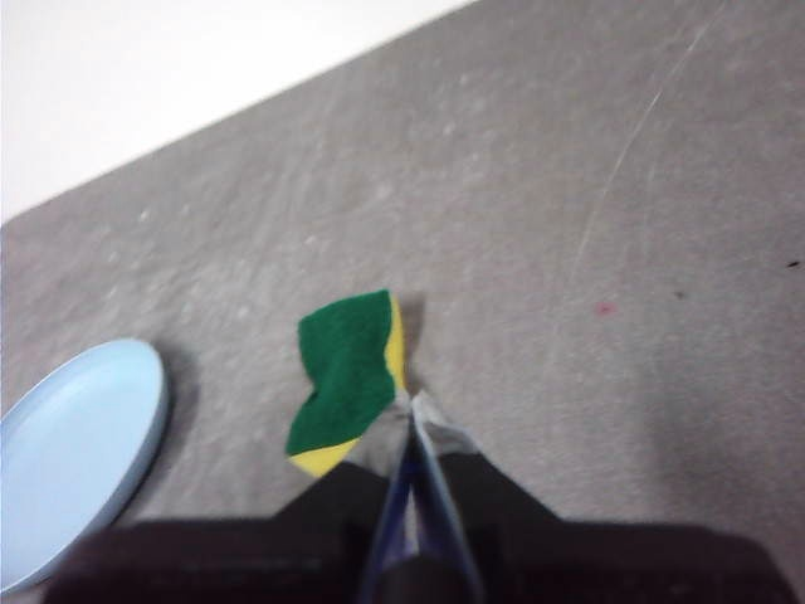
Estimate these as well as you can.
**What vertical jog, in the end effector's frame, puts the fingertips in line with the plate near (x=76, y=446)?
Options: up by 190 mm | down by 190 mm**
down by 190 mm

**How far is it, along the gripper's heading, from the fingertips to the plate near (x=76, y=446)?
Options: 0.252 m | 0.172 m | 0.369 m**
0.252 m

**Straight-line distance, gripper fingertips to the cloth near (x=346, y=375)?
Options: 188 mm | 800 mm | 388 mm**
188 mm

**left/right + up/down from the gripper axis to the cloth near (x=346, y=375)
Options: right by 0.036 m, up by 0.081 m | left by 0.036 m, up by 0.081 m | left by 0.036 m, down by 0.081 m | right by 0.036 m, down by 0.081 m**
left by 0.036 m, down by 0.081 m

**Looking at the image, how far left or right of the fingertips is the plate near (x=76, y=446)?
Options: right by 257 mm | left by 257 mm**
left by 257 mm

